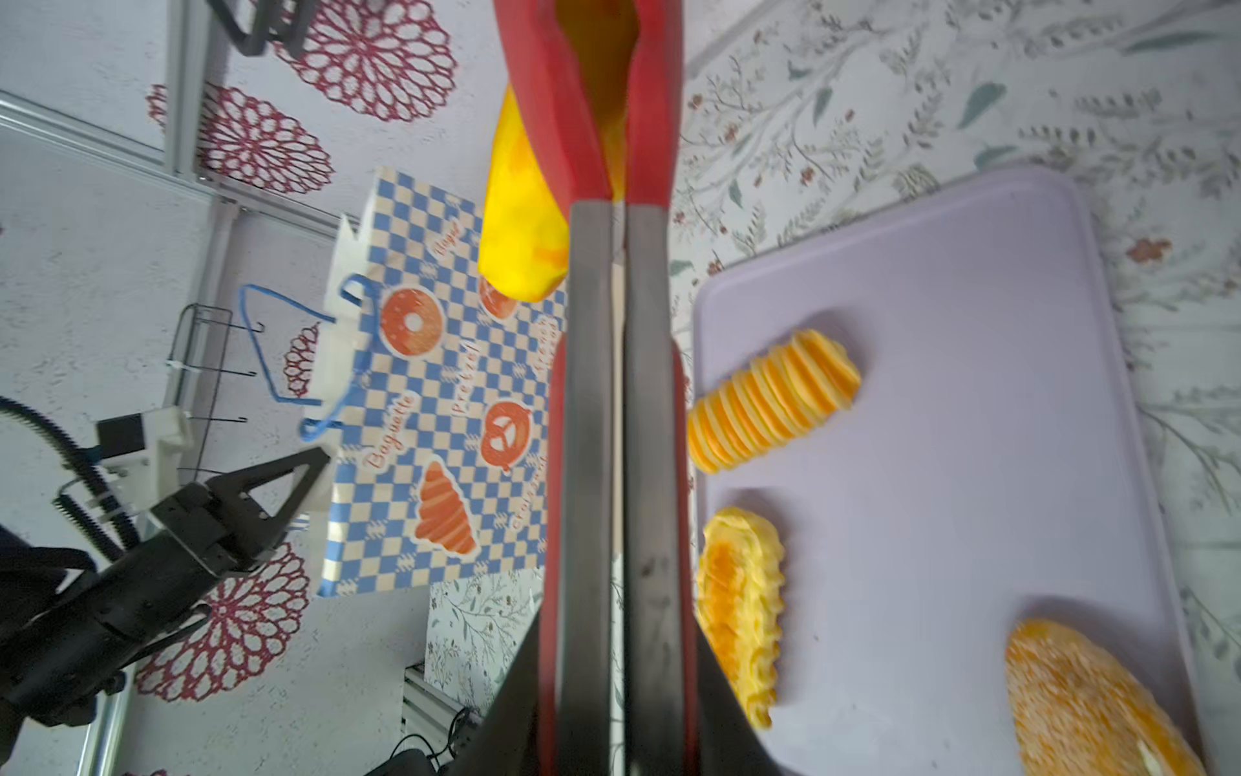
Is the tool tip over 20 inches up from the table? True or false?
False
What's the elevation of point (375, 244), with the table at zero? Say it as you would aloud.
Eleven inches
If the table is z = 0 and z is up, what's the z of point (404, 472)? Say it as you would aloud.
Nine inches
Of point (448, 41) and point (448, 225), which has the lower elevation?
Point (448, 41)
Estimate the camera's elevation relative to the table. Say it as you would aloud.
Fourteen inches
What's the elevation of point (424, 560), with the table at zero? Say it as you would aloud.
Eight inches
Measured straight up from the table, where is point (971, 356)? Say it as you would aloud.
Zero inches
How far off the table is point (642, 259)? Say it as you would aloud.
Twelve inches
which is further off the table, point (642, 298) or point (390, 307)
Point (642, 298)
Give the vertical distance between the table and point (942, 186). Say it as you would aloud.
Zero inches
